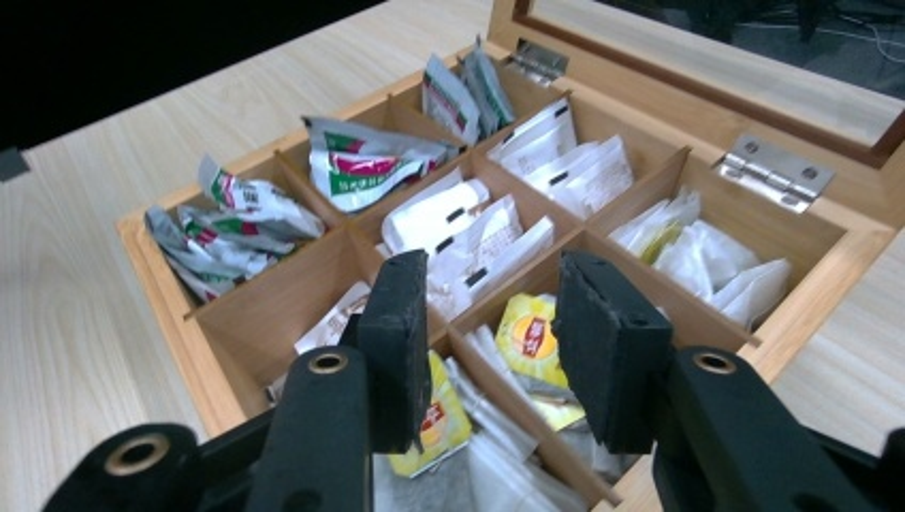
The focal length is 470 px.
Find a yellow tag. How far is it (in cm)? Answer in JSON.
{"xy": [526, 340], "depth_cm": 16.7}
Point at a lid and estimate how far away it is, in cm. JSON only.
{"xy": [820, 131], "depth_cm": 18.3}
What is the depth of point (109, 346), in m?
0.259
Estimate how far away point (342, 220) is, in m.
0.197
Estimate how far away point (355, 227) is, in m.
0.193
